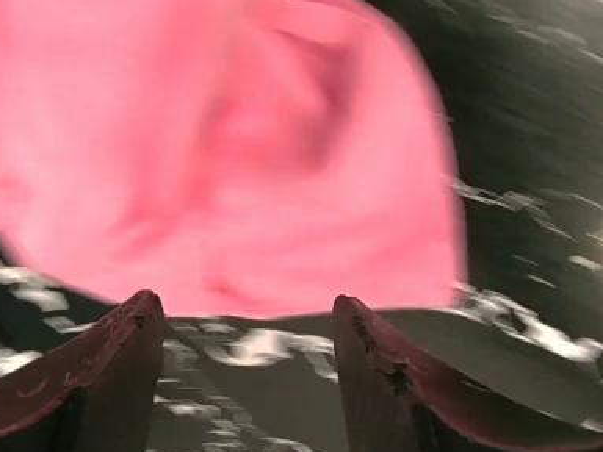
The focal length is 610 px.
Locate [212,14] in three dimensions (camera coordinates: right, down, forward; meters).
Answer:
(-0.030, -0.071, 0.204)

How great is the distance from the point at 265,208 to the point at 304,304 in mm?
41

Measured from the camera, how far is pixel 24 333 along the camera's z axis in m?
0.30

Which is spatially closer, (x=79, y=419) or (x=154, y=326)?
(x=79, y=419)

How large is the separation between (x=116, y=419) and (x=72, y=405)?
23mm

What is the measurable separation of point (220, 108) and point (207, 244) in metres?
0.05

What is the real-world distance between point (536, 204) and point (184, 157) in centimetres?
12.3

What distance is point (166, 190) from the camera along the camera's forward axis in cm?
22.8

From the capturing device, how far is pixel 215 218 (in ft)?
0.76

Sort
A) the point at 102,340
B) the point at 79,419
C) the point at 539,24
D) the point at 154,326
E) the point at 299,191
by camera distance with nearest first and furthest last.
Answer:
the point at 79,419
the point at 102,340
the point at 154,326
the point at 539,24
the point at 299,191

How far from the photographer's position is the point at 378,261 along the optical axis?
0.726 feet

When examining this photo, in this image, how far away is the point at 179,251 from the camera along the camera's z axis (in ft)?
0.78

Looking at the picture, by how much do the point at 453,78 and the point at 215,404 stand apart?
0.17m

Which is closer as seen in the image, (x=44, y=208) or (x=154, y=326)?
(x=154, y=326)

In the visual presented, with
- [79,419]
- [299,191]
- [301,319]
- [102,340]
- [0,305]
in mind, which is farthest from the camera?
[0,305]

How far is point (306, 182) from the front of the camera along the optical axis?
21.7 cm

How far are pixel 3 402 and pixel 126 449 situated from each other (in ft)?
0.12

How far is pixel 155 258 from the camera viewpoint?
9.49 inches

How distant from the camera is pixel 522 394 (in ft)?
0.76

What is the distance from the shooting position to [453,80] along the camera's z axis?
0.672 feet

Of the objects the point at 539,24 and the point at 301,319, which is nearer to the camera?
the point at 539,24

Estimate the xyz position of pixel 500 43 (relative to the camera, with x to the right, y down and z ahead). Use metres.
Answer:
(0.062, -0.058, 0.197)

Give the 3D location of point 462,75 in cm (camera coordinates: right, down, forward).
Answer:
(5.2, -4.9, 20.3)
